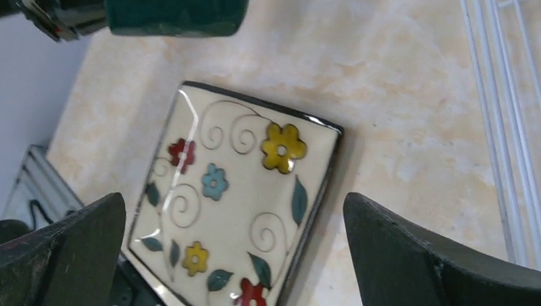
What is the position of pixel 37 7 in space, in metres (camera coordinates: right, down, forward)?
(-0.148, -0.093, 0.222)

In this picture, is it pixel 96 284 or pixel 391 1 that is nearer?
pixel 96 284

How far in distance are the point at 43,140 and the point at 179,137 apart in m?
0.41

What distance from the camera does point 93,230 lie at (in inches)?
4.38

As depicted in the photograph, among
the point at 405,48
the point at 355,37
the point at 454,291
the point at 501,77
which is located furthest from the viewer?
the point at 355,37

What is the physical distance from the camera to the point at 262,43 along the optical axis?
0.39m

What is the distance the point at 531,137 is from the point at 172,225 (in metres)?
0.33

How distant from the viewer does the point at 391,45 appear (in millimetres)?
310

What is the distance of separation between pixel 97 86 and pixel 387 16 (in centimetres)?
44.0

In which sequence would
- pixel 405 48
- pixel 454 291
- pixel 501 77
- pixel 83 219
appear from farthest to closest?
1. pixel 405 48
2. pixel 501 77
3. pixel 83 219
4. pixel 454 291

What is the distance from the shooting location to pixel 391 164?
294 mm

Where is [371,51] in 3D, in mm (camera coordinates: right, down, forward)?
(86, -86, 318)

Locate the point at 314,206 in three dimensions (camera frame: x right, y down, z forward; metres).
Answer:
(0.036, 0.044, 0.305)

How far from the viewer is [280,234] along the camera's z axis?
321 mm

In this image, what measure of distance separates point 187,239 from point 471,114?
0.931 ft

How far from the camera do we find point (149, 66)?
489 millimetres

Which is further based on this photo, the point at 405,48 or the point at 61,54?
the point at 61,54

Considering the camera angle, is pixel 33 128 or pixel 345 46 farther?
pixel 33 128

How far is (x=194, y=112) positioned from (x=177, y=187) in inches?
3.33

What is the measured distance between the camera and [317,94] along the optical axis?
1.117ft

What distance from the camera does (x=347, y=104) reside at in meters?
0.32

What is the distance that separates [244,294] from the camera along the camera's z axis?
1.093 feet

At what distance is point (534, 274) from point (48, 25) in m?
0.29
